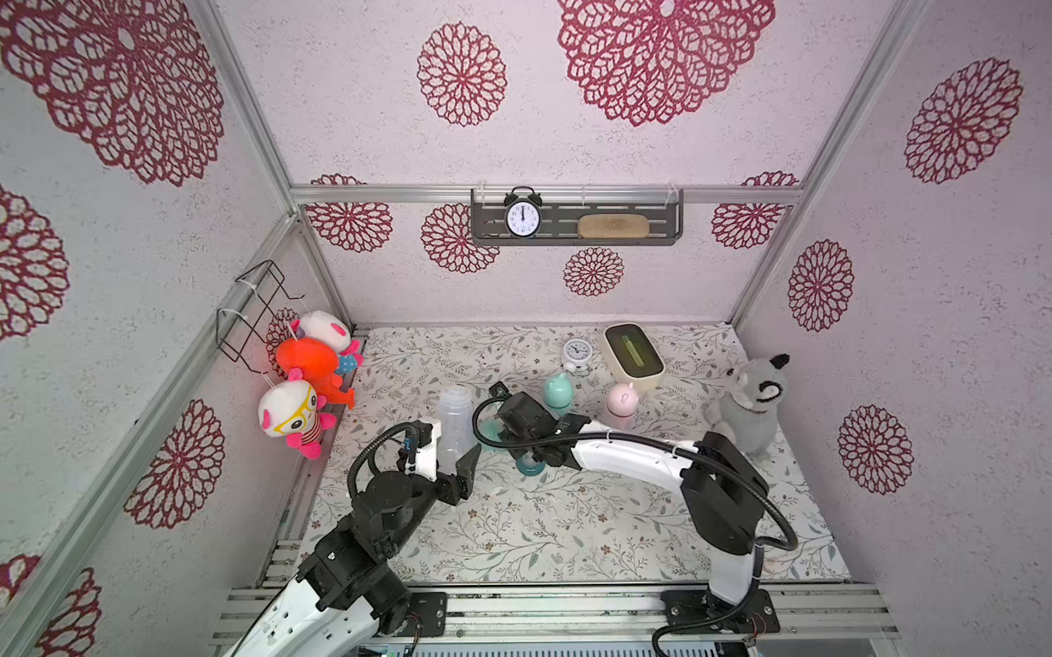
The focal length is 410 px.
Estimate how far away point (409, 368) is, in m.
1.139
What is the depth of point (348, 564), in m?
0.508
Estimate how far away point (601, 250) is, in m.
1.098
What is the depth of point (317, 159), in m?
0.900
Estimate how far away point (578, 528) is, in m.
0.863
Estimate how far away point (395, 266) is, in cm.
111.9
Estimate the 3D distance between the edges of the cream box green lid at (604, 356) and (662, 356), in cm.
15.2
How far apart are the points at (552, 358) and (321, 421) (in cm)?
60.7
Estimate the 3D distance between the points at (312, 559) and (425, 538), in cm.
35.7
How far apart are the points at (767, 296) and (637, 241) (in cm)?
47.2
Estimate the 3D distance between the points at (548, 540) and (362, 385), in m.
0.628
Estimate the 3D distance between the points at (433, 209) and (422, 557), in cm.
78.9
